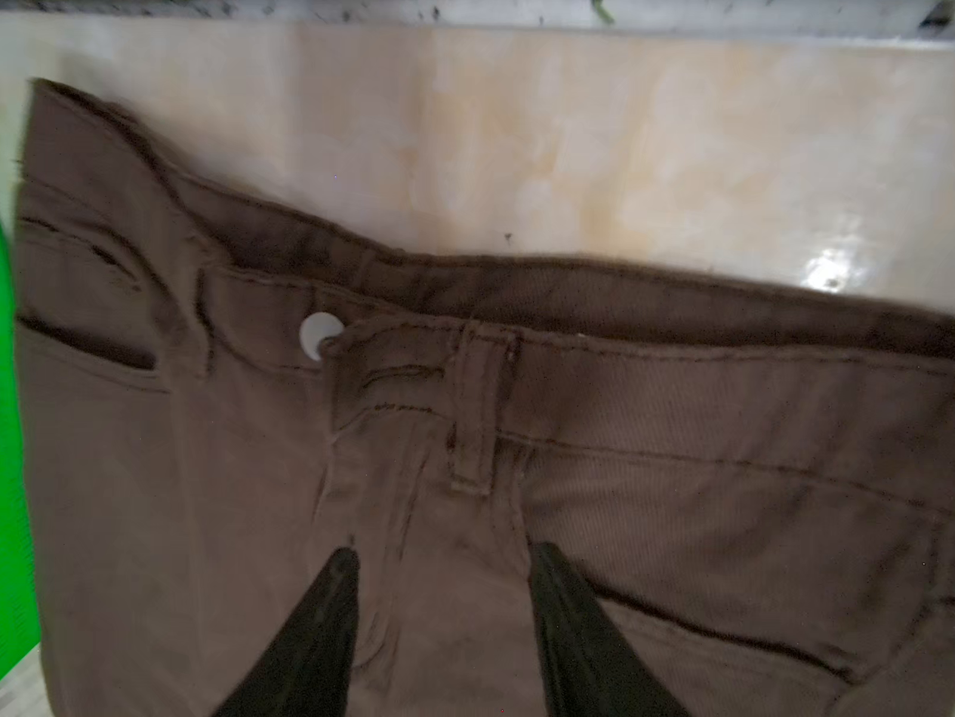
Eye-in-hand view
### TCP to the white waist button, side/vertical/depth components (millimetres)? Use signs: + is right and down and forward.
[-44, -27, 73]

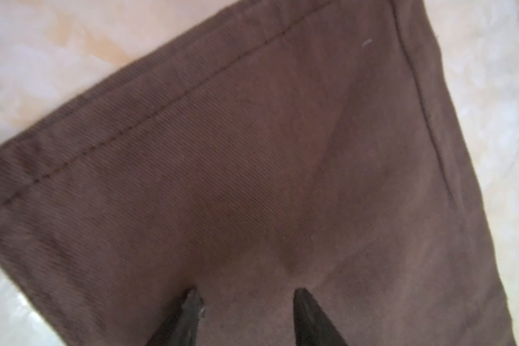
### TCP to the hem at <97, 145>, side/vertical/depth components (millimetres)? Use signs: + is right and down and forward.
[-55, -61, 16]

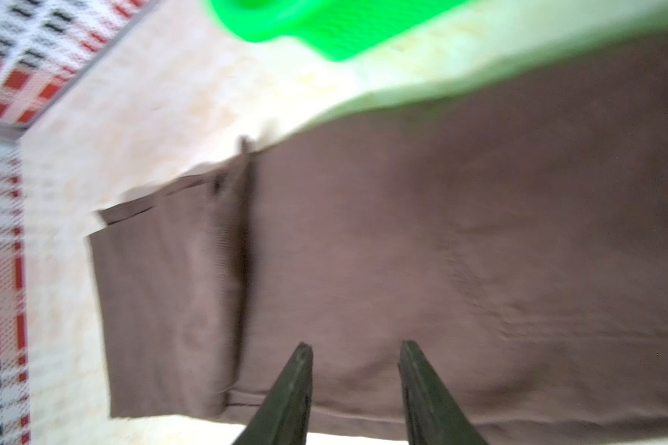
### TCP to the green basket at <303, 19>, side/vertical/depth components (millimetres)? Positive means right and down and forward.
[-29, -120, 111]

